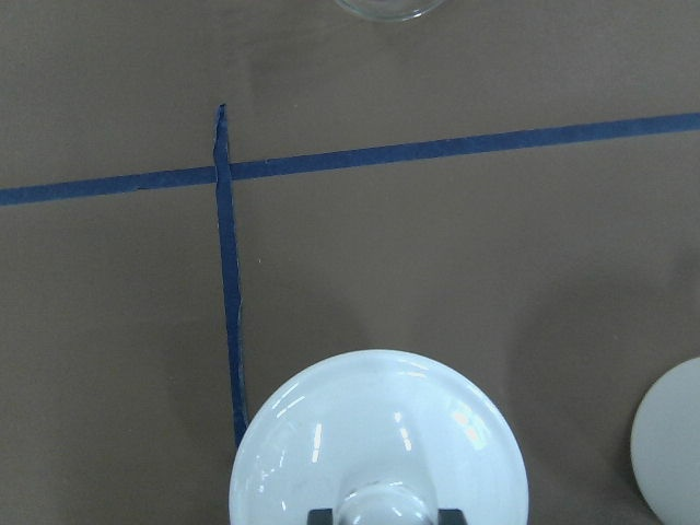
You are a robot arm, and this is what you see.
How far does the surface at (681, 350) lie from the point of view of this shot in mm? Roughly is fine. Spell it out.
Answer:
Two hundred seventy-two millimetres
Could you estimate how far the surface at (42, 129) is from the camera in mm? Roughly is fine. Spell it out.
Answer:
Two hundred ninety-seven millimetres
What is the distance between the camera and the surface at (50, 181) in mm? Roughly is fine. Spell it out.
Answer:
Two hundred ninety-four millimetres
Please report the distance between the lens and the surface at (329, 90). In mm, please. Roughly is fine. Spell it out.
Answer:
Two hundred ninety-two millimetres
distance camera the surface at (511, 18)
In mm, please. Roughly is fine. Spell it out.
Answer:
Two hundred ninety-two millimetres
Depth estimate for the surface at (123, 156), please. In mm, please. Roughly is fine. Spell it out.
Answer:
Two hundred ninety-four millimetres
Please tell me the depth of the surface at (516, 346) as seen from the camera. In mm, please. Roughly is fine. Spell it out.
Answer:
Two hundred seventy-six millimetres
